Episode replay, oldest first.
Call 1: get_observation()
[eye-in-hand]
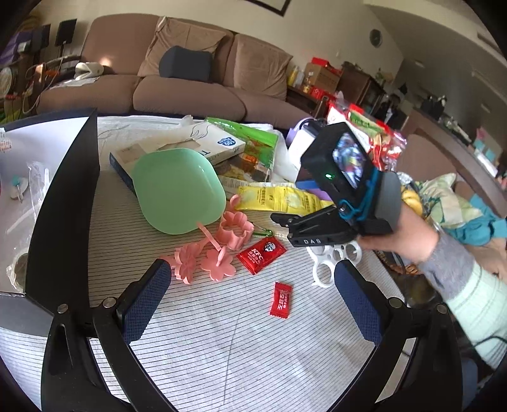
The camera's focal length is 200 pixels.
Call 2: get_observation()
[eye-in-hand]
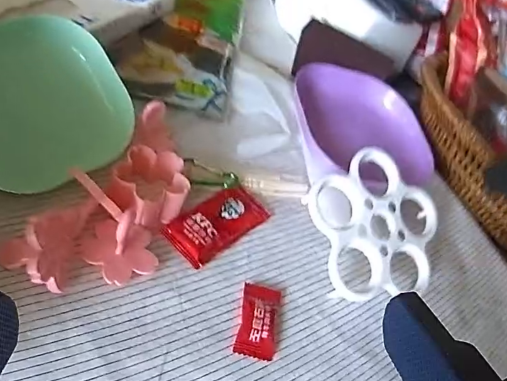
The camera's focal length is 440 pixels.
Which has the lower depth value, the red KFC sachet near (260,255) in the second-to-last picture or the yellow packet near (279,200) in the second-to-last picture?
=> red KFC sachet
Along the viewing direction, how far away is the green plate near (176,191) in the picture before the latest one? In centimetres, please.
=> 26.6
